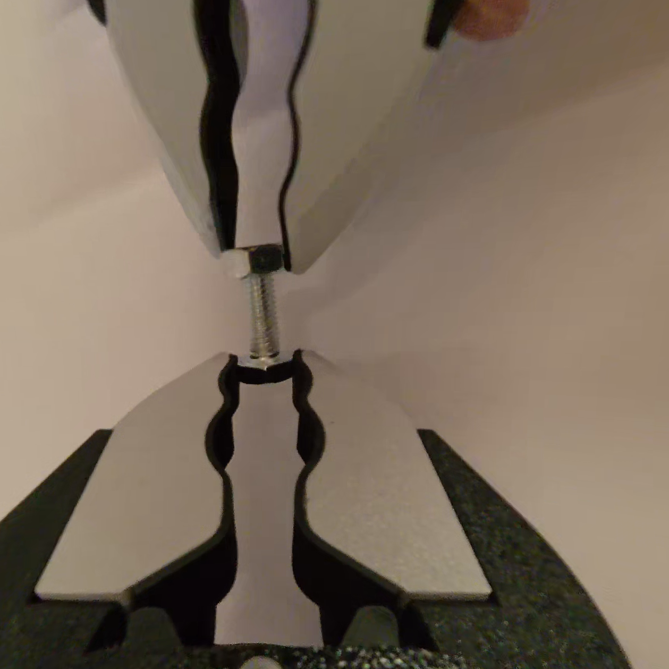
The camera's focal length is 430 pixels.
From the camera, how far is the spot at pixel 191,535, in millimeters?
64mm
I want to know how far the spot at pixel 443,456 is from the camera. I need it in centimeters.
9.2cm
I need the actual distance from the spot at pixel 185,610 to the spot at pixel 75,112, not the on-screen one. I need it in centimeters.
31.2cm
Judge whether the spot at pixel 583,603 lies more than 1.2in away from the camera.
yes
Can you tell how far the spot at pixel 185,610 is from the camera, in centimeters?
6.1cm
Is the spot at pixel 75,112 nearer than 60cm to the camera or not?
yes
